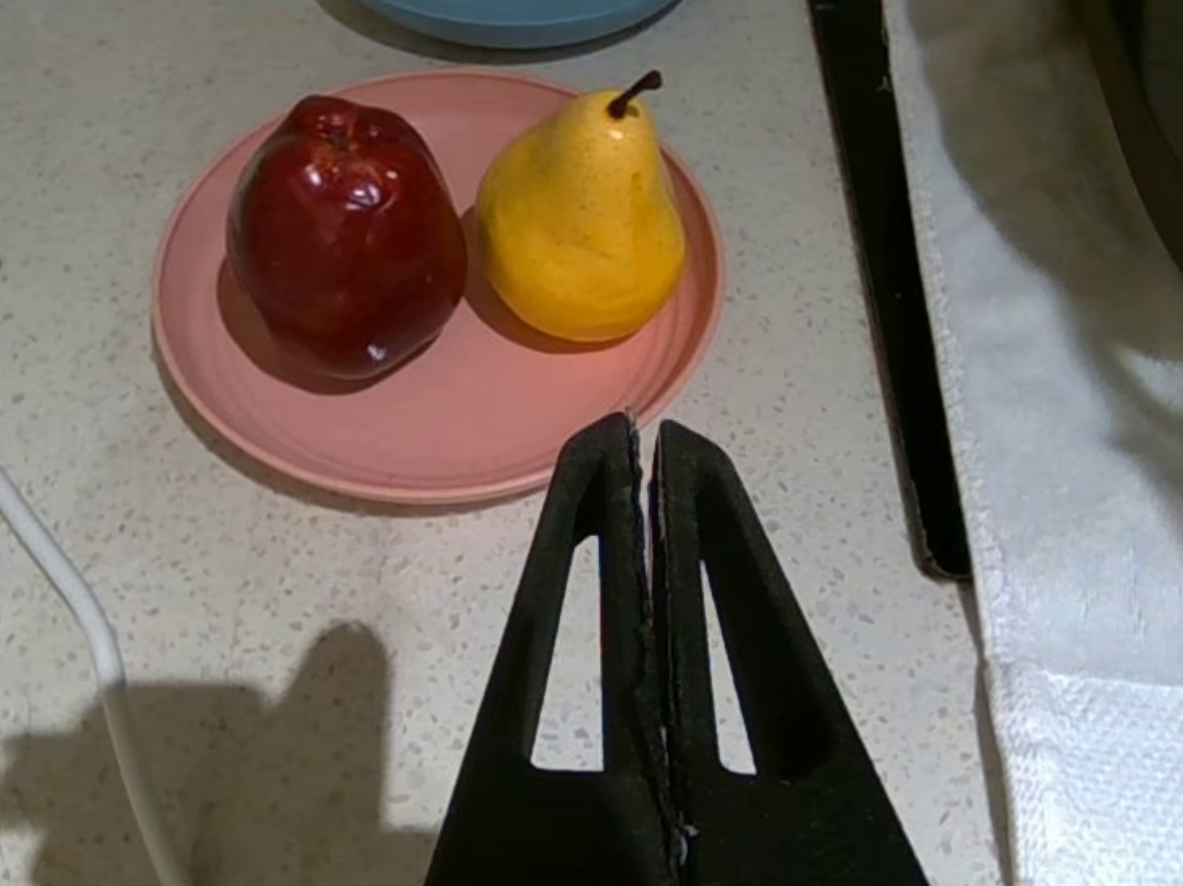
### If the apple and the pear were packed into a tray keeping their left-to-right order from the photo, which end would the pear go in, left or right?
right

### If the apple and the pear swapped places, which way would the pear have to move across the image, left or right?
left

